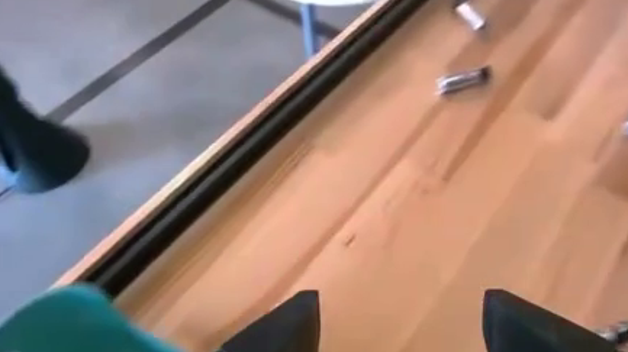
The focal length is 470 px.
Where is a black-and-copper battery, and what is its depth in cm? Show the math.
Position in the image: (454, 83)
Edge pixels: (437, 87), (491, 74)
Size in the image = sqrt((491 - 437)^2 + (87 - 74)^2) = 56 px
Actual size ≈ 5.3 cm
Depth = focal length * actual size / size in the image = 470 * 5.3 / 56 = 44.5 cm
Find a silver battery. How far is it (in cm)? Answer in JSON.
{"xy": [467, 12], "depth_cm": 47.8}
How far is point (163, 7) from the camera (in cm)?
196.6
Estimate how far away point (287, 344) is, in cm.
7.6
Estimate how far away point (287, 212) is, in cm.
36.5
